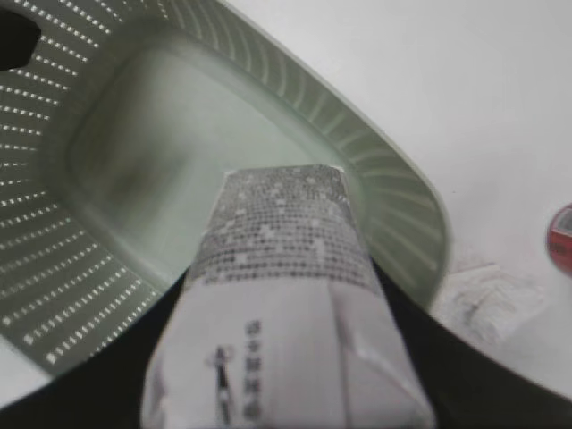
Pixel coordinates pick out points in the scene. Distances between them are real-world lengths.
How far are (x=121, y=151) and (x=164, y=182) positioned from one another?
3.5 centimetres

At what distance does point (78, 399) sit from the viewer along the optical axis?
61 mm

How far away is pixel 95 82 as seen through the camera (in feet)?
0.942

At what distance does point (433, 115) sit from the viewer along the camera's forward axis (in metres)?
0.296

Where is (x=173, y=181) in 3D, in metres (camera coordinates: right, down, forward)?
(-0.079, -0.011, 0.305)

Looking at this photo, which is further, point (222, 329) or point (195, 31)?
point (195, 31)

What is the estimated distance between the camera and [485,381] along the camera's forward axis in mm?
65

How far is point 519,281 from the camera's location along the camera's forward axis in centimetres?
30.0

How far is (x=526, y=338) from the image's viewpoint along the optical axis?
0.302 metres

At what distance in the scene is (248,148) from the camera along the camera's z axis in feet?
0.977

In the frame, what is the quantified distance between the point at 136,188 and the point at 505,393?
0.284 meters

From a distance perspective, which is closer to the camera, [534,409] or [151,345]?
[534,409]

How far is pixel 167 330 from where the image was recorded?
0.076 m

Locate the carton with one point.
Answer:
[281, 296]

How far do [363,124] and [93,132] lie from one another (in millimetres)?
181

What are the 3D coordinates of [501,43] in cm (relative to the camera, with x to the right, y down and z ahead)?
(13.9, -10.1, 28.9)

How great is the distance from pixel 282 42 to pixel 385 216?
0.139 m

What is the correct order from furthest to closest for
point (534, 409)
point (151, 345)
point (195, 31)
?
point (195, 31) > point (151, 345) > point (534, 409)
